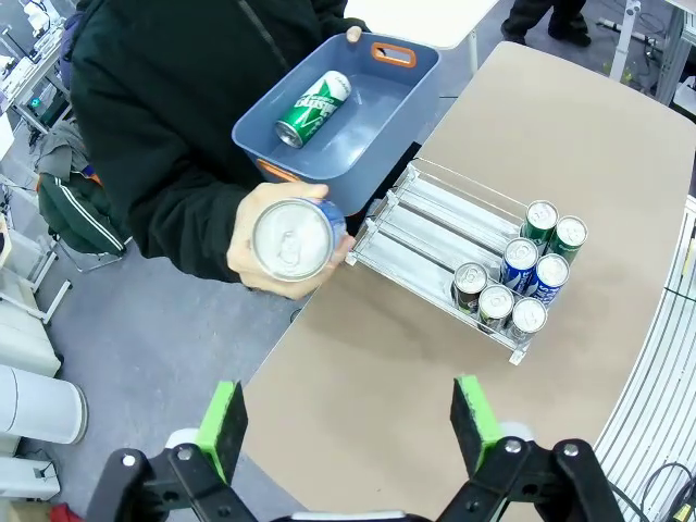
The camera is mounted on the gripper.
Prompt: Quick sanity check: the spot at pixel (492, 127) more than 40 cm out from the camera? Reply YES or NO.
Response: YES.

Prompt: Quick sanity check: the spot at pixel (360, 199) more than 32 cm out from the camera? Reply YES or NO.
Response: YES.

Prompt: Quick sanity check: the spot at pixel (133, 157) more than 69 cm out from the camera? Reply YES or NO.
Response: NO.

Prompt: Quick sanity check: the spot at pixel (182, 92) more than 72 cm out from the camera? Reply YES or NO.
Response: NO.

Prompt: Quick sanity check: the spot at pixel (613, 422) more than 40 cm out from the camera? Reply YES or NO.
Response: YES.

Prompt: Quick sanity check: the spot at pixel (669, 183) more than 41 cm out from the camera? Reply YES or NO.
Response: YES.

